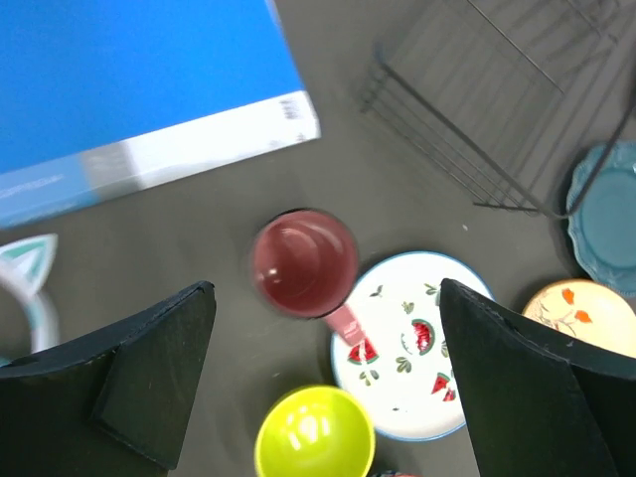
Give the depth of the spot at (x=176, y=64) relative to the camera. 39.5cm
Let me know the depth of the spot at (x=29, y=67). 36.4cm
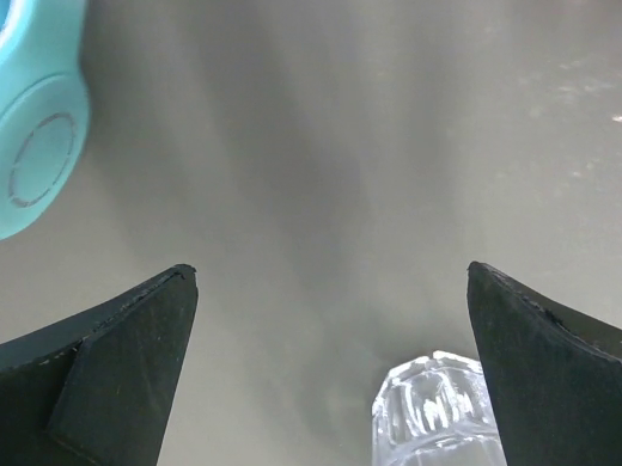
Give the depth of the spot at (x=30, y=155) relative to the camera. 14.5cm
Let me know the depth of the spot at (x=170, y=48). 17.4cm
